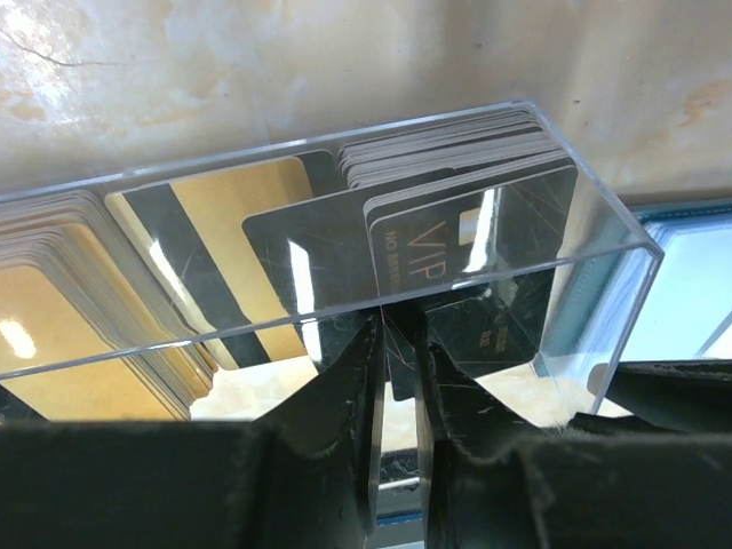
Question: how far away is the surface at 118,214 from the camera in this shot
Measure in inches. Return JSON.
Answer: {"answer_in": 5.4}

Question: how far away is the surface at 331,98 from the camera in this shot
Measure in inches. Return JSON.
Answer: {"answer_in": 5.1}

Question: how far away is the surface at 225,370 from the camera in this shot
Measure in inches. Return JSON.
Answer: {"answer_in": 7.9}

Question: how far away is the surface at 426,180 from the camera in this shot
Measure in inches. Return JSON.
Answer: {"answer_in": 4.8}

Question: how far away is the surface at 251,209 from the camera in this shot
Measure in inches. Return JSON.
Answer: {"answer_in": 5.4}

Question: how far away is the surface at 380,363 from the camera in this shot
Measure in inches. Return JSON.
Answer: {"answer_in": 4.9}

